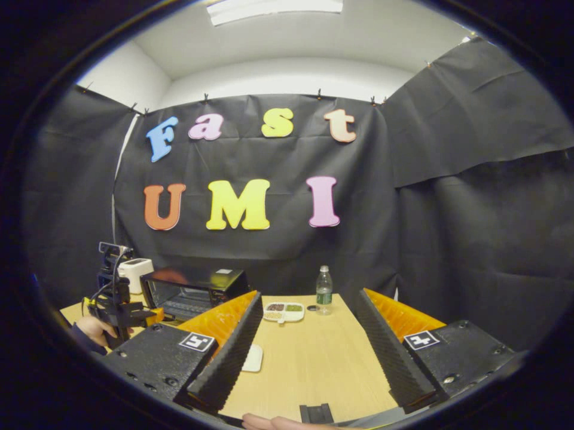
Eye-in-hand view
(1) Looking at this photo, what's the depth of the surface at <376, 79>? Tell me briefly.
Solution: 122.2 centimeters from the camera.
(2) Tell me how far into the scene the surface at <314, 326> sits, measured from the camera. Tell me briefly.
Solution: Maybe 54.1 centimeters.
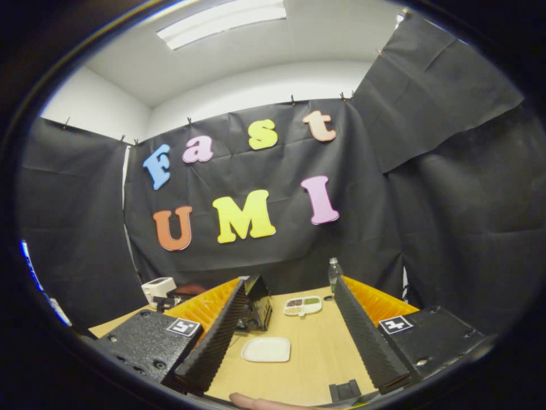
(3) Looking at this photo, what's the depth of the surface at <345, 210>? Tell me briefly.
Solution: 99.1 centimeters from the camera.
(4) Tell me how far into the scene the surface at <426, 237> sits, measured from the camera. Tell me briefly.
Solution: Maybe 63.5 centimeters.
